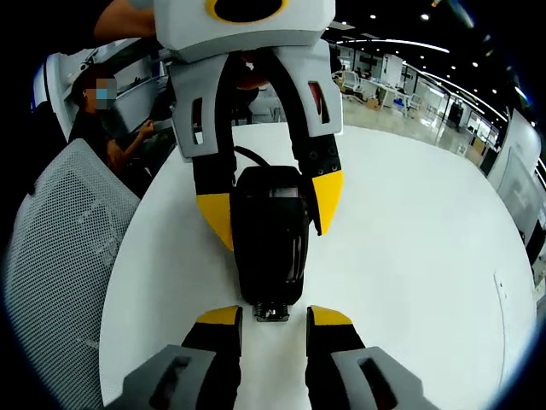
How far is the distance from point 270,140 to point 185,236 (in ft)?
0.83

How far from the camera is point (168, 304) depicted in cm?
13.7

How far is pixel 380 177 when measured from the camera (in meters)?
0.25

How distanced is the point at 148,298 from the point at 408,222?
0.32 m

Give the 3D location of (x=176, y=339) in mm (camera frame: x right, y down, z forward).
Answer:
(-90, 111, 116)

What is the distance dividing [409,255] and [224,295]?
0.658ft

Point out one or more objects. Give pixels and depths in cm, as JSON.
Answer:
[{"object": "black tape measure", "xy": [270, 235], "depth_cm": 10.1}, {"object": "small metal hook", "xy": [271, 312], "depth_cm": 12.2}]

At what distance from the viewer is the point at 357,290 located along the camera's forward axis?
5.71 inches

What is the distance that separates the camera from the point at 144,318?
12.4 centimetres

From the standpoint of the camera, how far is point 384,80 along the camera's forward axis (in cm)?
270.4

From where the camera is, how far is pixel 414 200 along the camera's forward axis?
21.2 cm

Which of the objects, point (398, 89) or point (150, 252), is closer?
point (150, 252)

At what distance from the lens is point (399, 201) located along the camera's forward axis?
0.21m

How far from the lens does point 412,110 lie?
8.863 feet

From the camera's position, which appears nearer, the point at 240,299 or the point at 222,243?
the point at 240,299

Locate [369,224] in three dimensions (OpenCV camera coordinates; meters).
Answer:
(0.110, 0.009, 0.191)

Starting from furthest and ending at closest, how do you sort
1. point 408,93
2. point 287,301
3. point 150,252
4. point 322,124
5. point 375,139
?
1. point 408,93
2. point 375,139
3. point 150,252
4. point 287,301
5. point 322,124

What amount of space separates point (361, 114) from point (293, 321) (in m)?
3.20
